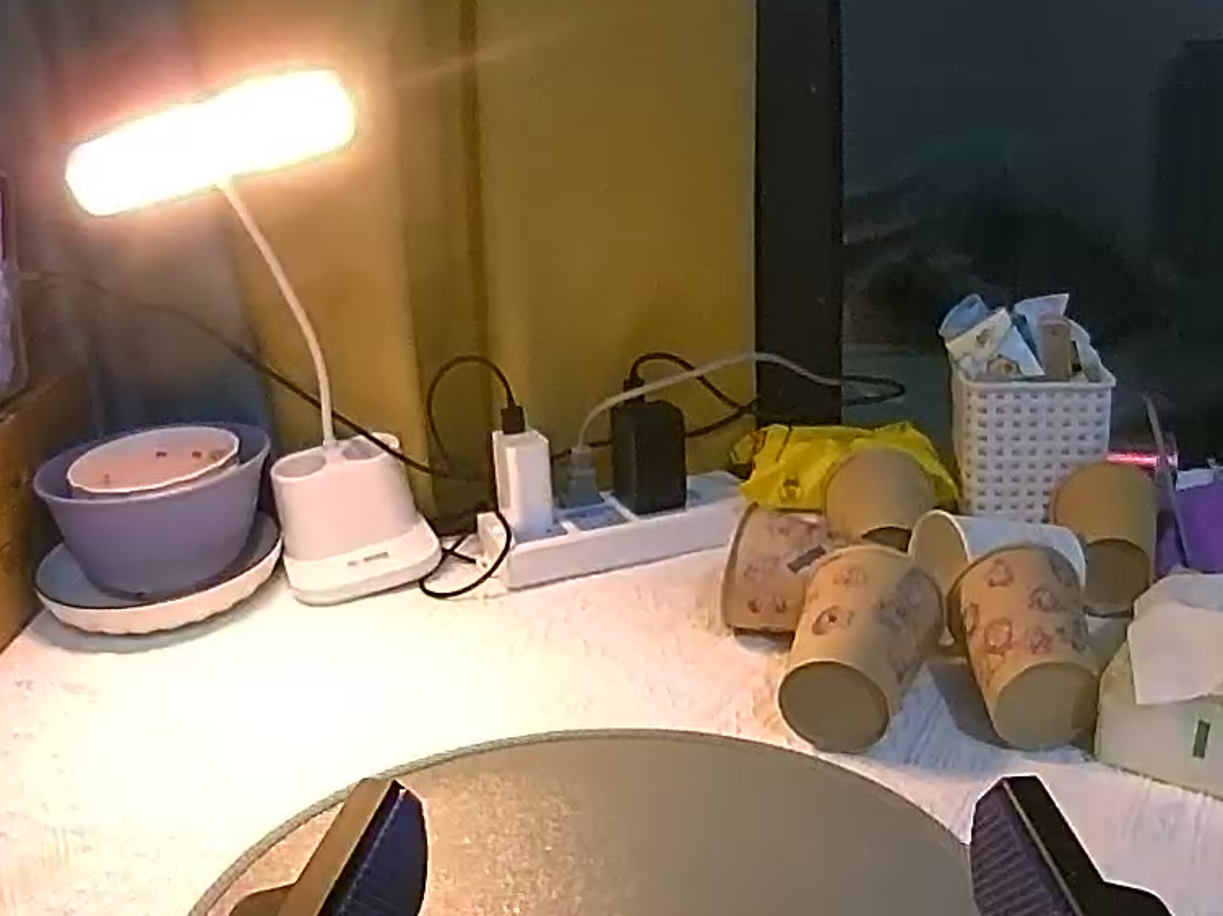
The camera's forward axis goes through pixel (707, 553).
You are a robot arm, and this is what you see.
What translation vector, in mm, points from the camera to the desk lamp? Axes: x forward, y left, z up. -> (643, 230, -8)
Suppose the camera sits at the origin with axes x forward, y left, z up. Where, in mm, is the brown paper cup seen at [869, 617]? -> (451, -77, -42)
